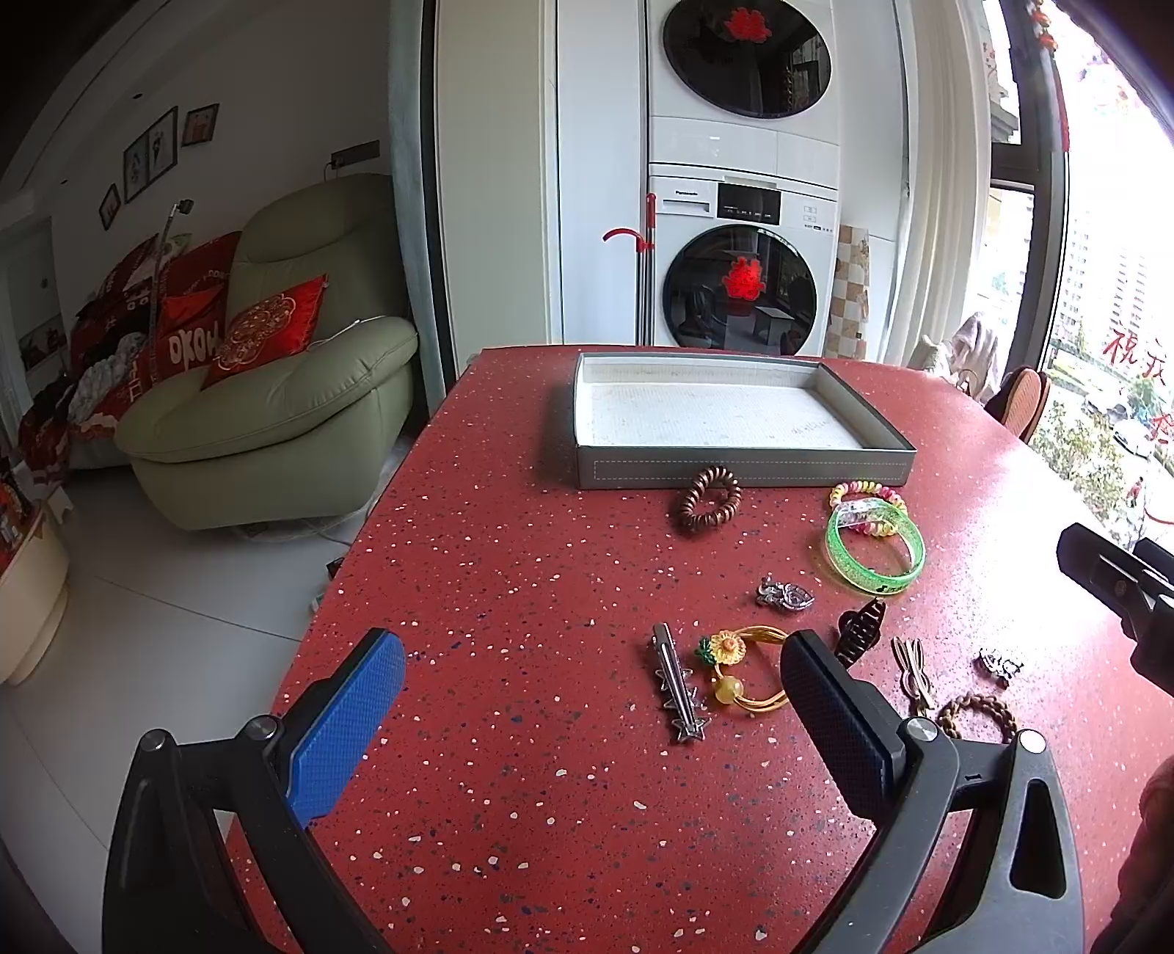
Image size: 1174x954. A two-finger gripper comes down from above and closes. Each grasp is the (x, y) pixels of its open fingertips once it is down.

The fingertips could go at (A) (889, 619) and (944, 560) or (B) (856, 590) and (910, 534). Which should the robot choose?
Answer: B

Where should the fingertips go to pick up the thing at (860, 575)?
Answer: [[817, 525], [926, 581]]

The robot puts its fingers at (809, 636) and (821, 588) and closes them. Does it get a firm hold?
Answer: No

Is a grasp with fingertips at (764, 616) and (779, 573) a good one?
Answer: Yes

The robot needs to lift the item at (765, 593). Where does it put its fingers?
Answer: [[726, 599], [837, 597]]

